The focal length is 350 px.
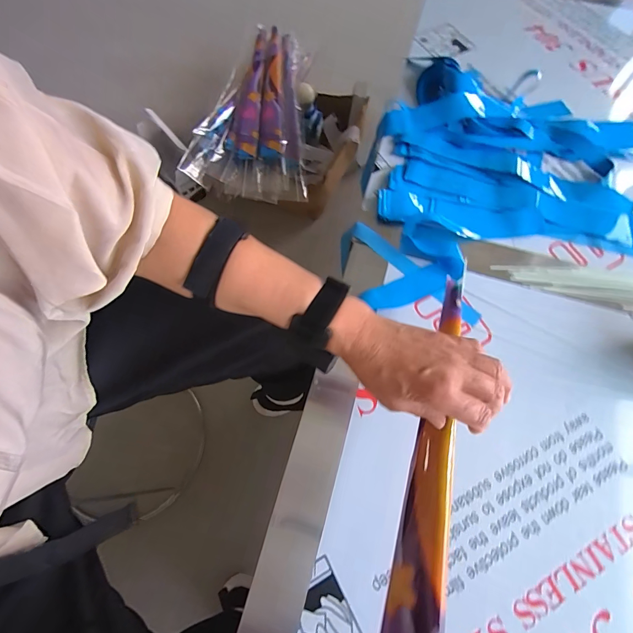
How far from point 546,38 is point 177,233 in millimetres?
899

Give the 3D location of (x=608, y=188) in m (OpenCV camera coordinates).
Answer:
(0.452, -0.198, 0.569)

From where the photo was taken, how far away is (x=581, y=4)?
785mm

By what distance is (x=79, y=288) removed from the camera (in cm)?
22.8

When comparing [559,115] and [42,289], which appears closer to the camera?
[42,289]

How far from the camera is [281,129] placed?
935 millimetres

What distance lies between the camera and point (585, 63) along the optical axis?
0.72 m

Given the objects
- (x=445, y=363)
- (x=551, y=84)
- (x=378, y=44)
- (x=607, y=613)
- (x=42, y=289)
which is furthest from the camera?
(x=378, y=44)

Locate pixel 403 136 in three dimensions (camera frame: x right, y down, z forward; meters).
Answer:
(0.143, -0.300, 0.594)

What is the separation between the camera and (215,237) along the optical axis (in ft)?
0.92

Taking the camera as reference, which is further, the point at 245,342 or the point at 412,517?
the point at 245,342

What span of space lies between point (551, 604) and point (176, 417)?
2.459ft

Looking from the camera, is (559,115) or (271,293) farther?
(559,115)

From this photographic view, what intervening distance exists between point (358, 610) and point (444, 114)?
701 millimetres

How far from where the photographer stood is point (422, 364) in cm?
27.8

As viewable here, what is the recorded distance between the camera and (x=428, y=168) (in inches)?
22.88

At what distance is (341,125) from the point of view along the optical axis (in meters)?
1.19

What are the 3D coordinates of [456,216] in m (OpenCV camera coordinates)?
(0.210, -0.151, 0.542)

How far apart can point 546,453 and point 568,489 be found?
0.04 m

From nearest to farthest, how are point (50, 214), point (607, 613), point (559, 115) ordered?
point (50, 214)
point (607, 613)
point (559, 115)

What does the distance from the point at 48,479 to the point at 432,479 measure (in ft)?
1.25

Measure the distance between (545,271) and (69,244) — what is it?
1.851 feet

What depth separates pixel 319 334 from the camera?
0.29 m
